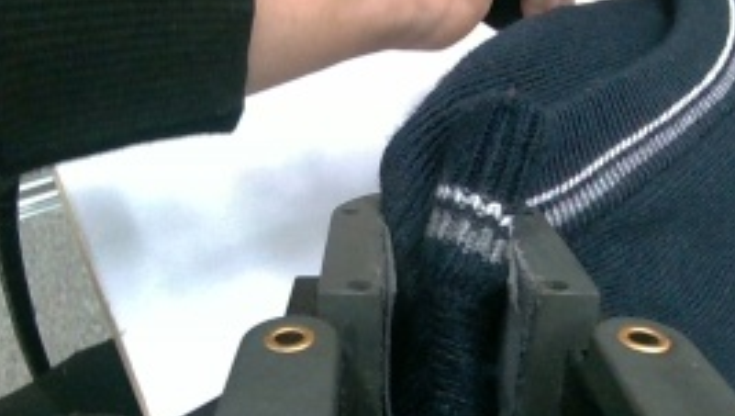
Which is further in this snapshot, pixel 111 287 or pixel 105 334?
pixel 105 334

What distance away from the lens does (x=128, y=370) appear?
0.598 feet

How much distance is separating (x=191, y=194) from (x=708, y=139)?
168mm

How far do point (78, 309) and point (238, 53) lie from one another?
0.95 m

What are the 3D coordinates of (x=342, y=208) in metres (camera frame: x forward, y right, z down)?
(0.120, -0.005, 0.000)

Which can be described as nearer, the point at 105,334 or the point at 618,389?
the point at 618,389

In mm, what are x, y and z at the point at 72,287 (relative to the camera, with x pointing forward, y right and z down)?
(978, -480, 131)

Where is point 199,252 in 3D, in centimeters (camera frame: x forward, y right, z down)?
(20.1, -5.6, 1.5)

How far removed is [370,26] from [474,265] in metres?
0.08

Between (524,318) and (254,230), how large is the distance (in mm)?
139

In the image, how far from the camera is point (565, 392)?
8.2 cm

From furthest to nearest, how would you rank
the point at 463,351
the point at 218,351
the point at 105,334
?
1. the point at 105,334
2. the point at 218,351
3. the point at 463,351

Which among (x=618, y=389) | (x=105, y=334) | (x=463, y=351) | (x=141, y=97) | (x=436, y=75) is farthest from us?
(x=105, y=334)

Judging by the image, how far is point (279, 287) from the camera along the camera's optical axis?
0.637ft

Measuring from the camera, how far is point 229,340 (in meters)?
0.18

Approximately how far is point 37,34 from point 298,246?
11.4 cm

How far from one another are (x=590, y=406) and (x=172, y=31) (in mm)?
103

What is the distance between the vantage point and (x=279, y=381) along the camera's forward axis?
0.07 meters

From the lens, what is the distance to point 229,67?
13.4cm

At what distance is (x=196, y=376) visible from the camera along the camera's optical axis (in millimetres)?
172

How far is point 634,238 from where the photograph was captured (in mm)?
141

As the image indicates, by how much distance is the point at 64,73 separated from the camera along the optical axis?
0.11 meters

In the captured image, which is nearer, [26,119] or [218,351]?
[26,119]
